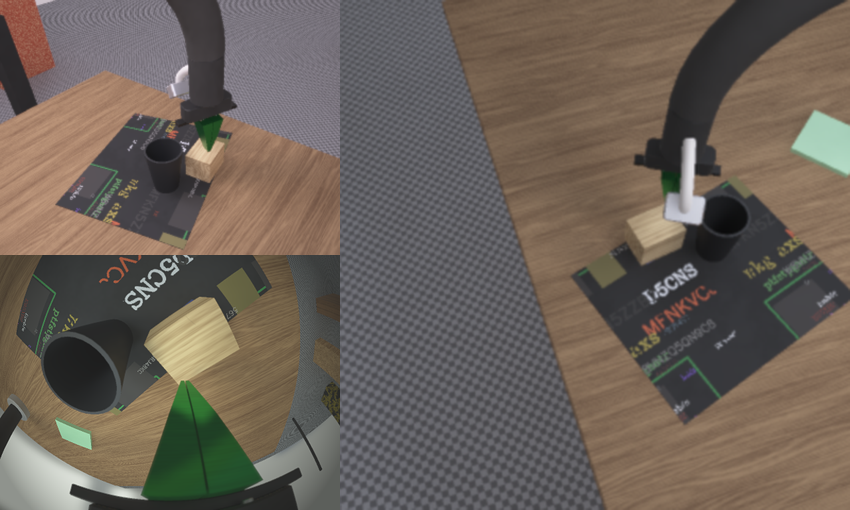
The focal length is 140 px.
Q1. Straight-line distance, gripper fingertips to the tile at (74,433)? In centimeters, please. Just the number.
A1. 31.5

